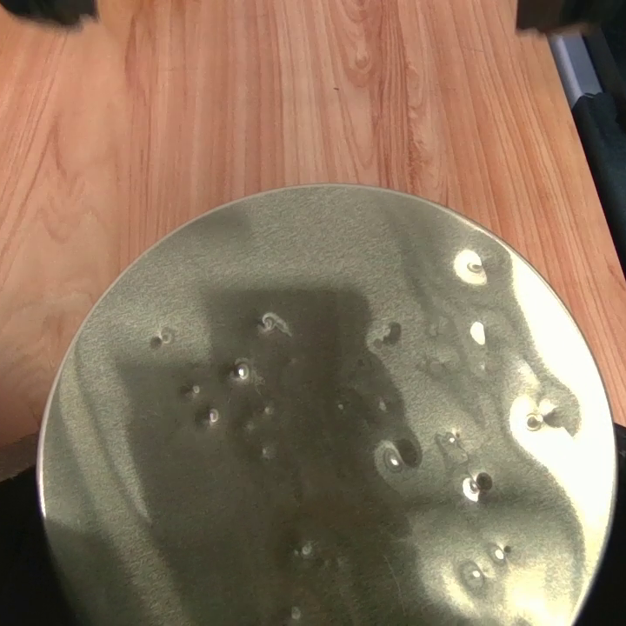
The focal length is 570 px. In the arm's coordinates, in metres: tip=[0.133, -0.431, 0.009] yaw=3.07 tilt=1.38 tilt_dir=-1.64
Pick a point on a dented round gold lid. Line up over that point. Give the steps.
Dented round gold lid: at (329, 462)
Spot straight below the gripper: (339, 390)
Gap right in the image ≈ 0.002 m
Gap up in the image ≈ -0.035 m
Image right, in the arm's axes = (cos(yaw), sin(yaw)) = (cos(3.07), sin(3.07)) = (-0.997, 0.072)
Image up, in the arm's axes = (-sin(yaw), cos(yaw)) = (-0.072, -0.997)
Move = gap right × image right + gap up × image up = 0.002 × (-0.997, 0.072) + (-0.035) × (-0.072, -0.997) = (0.001, 0.035) m
Goal = tip + move = (0.133, -0.431) + (0.001, 0.035) = (0.134, -0.396) m
Distance to move = √(0.001² + 0.035²) = 0.035 m
Lined up to begin with (within 0.02 m)? 0.035 ≥ 0.02, so no
